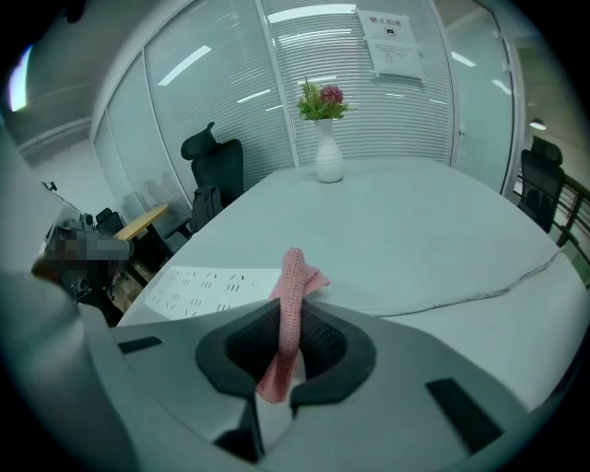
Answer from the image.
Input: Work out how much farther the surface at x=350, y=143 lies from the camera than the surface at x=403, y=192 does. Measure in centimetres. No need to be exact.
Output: 41
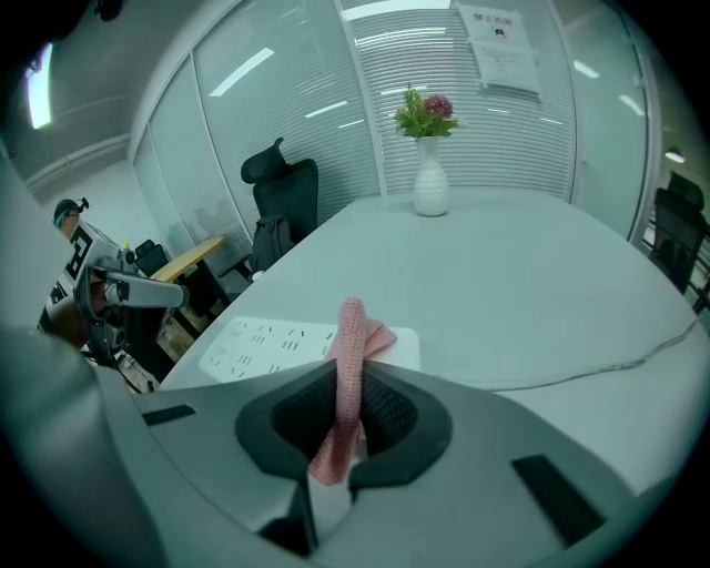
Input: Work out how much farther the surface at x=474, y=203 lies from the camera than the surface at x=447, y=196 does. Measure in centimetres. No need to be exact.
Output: 7
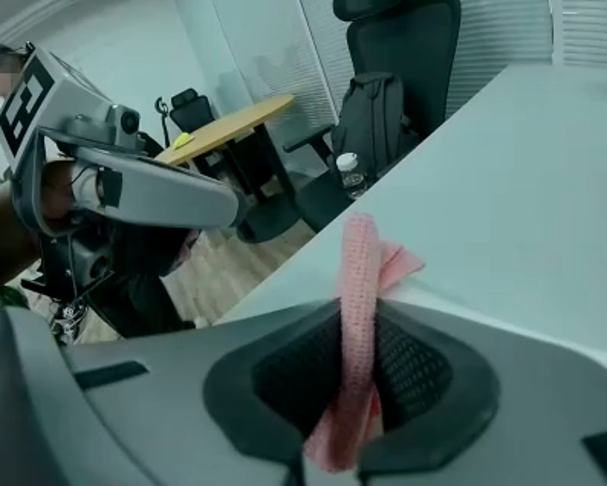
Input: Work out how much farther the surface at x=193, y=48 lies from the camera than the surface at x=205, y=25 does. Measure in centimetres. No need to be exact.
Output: 59
